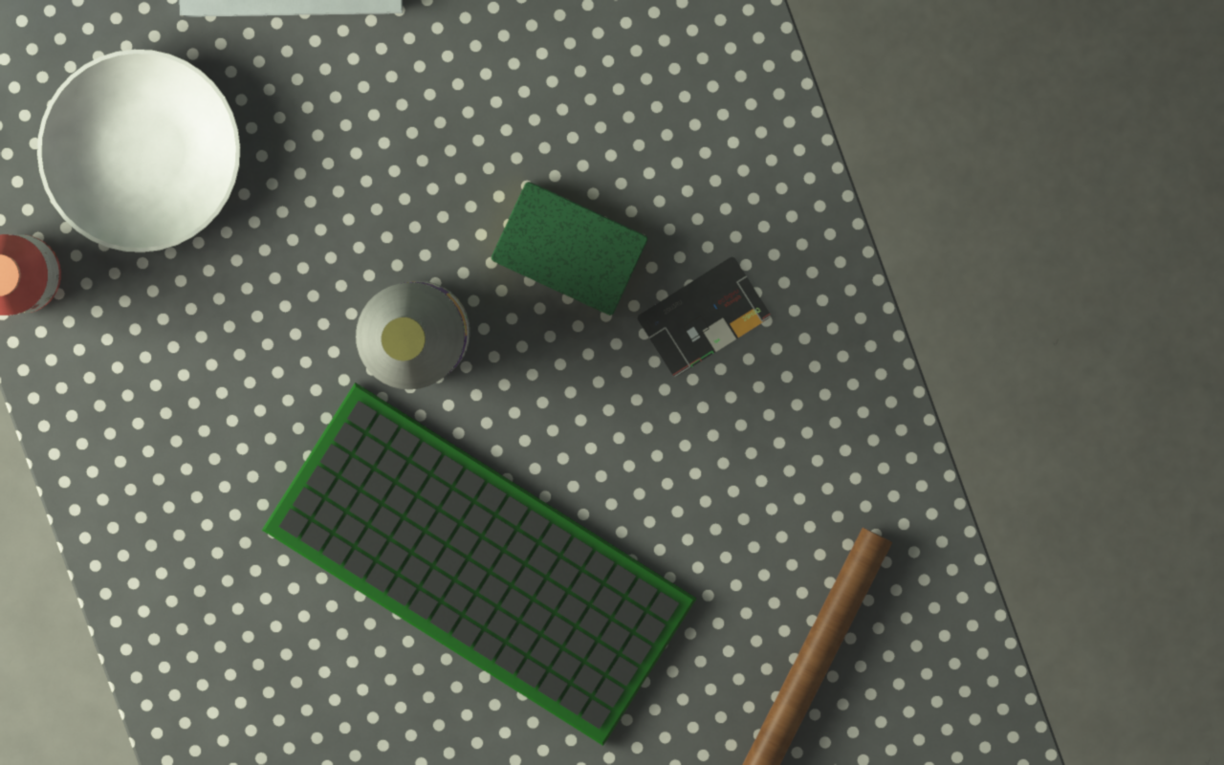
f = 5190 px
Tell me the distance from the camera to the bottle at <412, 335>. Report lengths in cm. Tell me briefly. About 357 cm from the camera.
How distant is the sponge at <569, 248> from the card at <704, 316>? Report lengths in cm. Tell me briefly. Somewhere around 12 cm.
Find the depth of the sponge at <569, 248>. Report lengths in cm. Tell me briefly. 385 cm or so.
